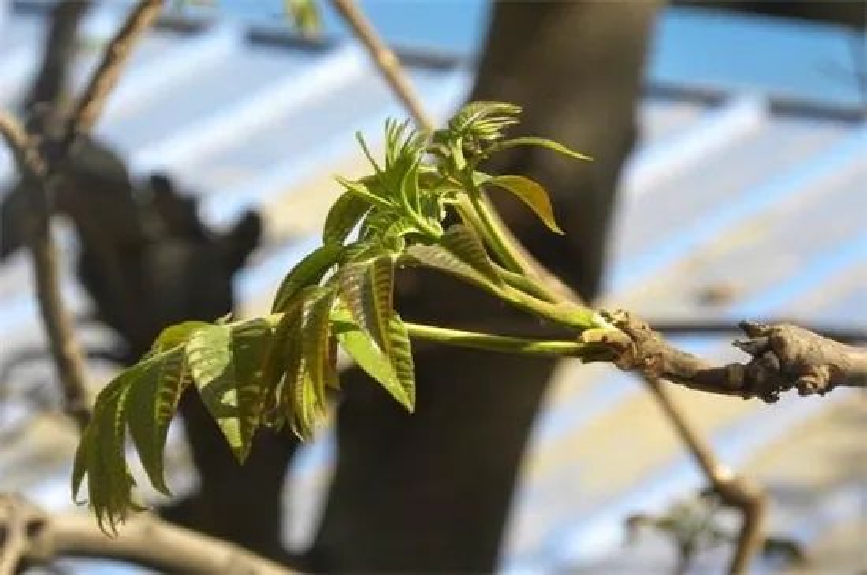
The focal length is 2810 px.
Question: How far back from the lens is the green leaflet located at column 106, row 457?
Answer: The depth is 0.707 metres.

Question: Find the depth of the surface at column 353, row 200.
Answer: It's roughly 0.712 metres from the lens.

Question: At what distance from the camera does the green stem located at column 494, row 342 appear?
Answer: Depth: 0.677 metres.

Question: From this vantage point, how far off is the surface at column 372, row 311?
Answer: The depth is 0.653 metres.

Question: Please tell me the depth of the surface at column 776, row 374 as seen from the camera.
Answer: Somewhere near 0.667 metres.

Question: Estimate the camera's range to the surface at column 666, row 364.
Answer: 0.675 metres from the camera.

